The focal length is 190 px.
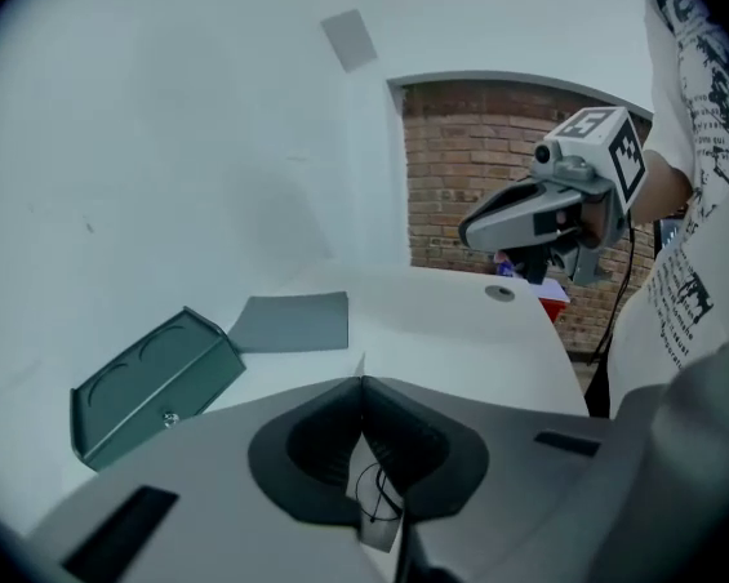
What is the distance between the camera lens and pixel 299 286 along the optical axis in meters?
0.482

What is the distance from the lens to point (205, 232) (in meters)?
0.292

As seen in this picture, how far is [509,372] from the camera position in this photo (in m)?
0.228

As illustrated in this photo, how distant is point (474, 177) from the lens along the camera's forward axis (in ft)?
2.600

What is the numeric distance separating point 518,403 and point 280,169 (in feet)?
2.119

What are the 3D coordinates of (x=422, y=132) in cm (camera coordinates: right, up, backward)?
(28.7, 77.6, -76.7)

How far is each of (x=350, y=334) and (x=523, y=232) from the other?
0.914 feet

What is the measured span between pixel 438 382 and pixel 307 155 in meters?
0.646

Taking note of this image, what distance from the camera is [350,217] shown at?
79.4 centimetres

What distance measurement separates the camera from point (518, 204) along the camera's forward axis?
0.396 ft

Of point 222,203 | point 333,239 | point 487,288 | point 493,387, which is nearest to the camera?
point 493,387

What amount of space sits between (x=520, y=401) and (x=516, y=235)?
0.671ft

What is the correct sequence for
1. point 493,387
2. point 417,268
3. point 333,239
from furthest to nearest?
1. point 333,239
2. point 417,268
3. point 493,387

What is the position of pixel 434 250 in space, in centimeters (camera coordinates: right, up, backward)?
(40.0, 23.2, -106.8)

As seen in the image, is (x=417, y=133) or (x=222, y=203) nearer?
(x=222, y=203)

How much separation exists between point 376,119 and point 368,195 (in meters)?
0.330

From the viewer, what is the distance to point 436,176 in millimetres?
856

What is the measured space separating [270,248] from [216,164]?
22.2 cm

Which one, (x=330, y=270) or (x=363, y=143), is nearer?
(x=330, y=270)

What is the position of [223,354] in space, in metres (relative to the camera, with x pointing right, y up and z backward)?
(-0.193, -0.088, -0.228)

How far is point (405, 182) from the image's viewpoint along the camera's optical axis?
927 millimetres

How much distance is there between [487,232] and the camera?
0.138 metres

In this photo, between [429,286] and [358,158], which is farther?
[358,158]
